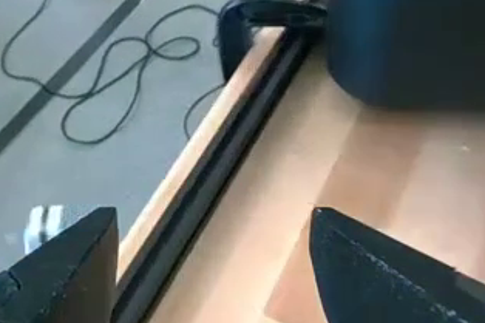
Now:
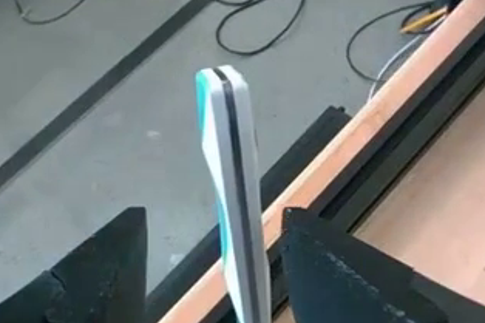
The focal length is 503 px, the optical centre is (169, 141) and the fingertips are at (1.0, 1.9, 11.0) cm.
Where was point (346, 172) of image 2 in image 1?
[149, 242]
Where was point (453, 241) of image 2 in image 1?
[238, 292]
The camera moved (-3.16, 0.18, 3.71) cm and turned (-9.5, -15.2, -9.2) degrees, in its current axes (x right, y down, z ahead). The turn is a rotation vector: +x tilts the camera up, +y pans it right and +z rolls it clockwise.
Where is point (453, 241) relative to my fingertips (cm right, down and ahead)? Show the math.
Same point in image 1: (238, 292)
Lens distortion: small
Corrected for the turn = (238, 292) rotated by (9.5, 15.2, 9.2) degrees = (357, 232)
Disparity in x = 357 − 453 = -96 px
Pixels from centre = 357 − 169 = 188 px
Depth = (focal length × move right − pixels from centre × move ahead) ÷ disparity = (503 × (-3.16) − 188 × 3.71) ÷ (-96) = (-1589.48 − 697.48) ÷ (-96) = -2286.96 ÷ (-96) = 23.8 cm
Right of the camera = (x − centre x) × depth ÷ focal length = (453 − 169) × 23.8 ÷ 503 = 13.4 cm
Down from the camera = (y − centre y) × depth ÷ focal length = (241 − 141) × 23.8 ÷ 503 = 4.7 cm
Offset = (right, down, depth) − fingertips = (13.4, 4.7, 23.8) − (1.0, 1.9, 11.0) = (12.4, 2.8, 12.8) cm
Between the fingers? no
